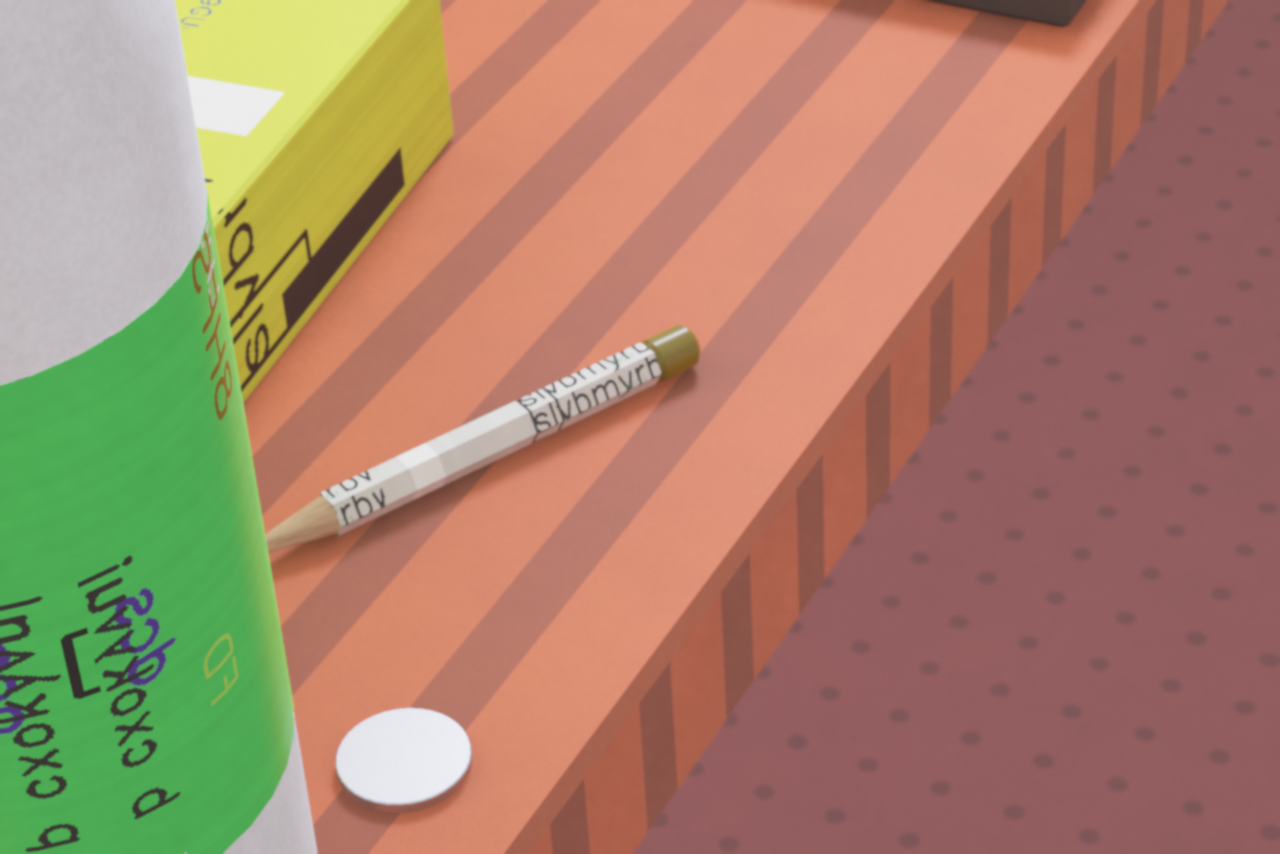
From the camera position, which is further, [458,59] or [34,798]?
[458,59]

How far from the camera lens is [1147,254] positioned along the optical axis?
2.029m

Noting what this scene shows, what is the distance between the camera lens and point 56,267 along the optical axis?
284mm

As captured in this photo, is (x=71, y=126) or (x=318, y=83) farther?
(x=318, y=83)

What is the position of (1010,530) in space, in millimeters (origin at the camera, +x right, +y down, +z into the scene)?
(228, 64, 1805)

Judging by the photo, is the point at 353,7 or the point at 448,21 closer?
the point at 353,7

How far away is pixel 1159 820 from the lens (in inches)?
63.28

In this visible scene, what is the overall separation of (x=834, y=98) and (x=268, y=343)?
0.403 ft

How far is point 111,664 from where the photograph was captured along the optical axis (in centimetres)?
31.4

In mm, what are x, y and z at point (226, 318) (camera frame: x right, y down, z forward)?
(-45, -12, 320)

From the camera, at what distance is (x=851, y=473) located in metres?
0.475

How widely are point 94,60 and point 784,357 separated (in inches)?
8.33

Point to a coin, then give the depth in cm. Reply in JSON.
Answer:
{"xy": [403, 760], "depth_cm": 40.5}

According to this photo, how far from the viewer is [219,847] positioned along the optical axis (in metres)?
0.339

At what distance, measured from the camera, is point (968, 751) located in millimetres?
1656

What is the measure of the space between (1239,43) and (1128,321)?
375mm

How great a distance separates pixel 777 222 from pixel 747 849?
1.130 metres

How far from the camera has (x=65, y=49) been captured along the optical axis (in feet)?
0.913
